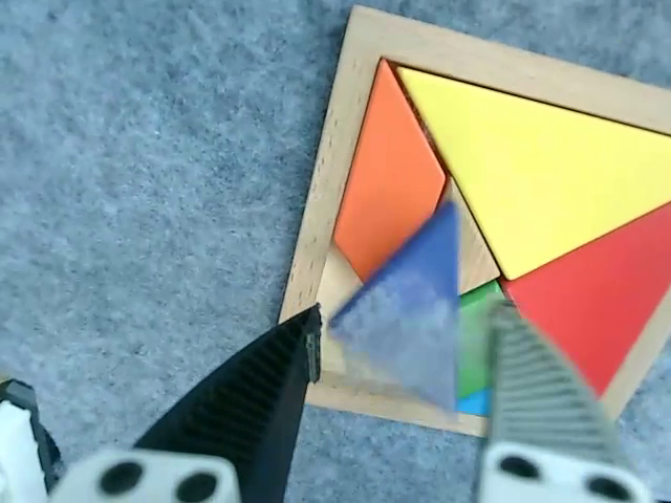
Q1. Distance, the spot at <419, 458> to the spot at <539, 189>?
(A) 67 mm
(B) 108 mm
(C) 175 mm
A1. B

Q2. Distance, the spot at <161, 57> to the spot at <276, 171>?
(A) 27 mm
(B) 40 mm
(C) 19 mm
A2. B

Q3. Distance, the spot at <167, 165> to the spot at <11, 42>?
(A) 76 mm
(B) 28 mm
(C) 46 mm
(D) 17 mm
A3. C

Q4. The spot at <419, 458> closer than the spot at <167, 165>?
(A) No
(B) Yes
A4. A

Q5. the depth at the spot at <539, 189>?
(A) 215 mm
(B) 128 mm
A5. B

